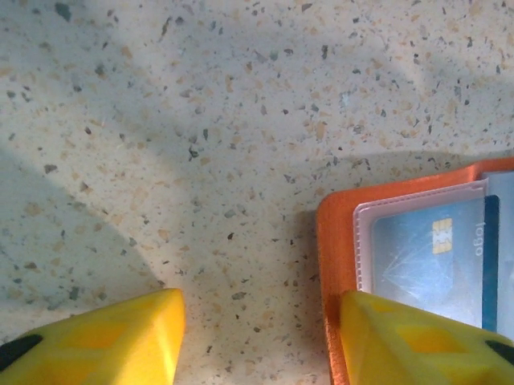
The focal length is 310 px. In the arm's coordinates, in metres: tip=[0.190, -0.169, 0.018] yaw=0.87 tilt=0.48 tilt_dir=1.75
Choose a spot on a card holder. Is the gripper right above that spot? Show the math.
Card holder: pixel (334, 216)
Spot straight below the gripper: (252, 294)
Gap right in the image ≈ 0.023 m
Gap up in the image ≈ 0.027 m
Image right, in the arm's axes = (cos(yaw), sin(yaw)) = (cos(0.87), sin(0.87)) = (0.645, 0.764)
Image up, in the arm's axes = (-sin(yaw), cos(yaw)) = (-0.764, 0.645)
Move = gap right · image right + gap up · image up = 0.023 · (0.645, 0.764) + 0.027 · (-0.764, 0.645) = (-0.006, 0.035) m
Target = tip + move = (0.190, -0.169) + (-0.006, 0.035) = (0.184, -0.134) m
Length of the move = √((-0.006)² + 0.035²) = 0.036 m
Lined up (within 0.02 m)? 0.036 ≥ 0.02, so no
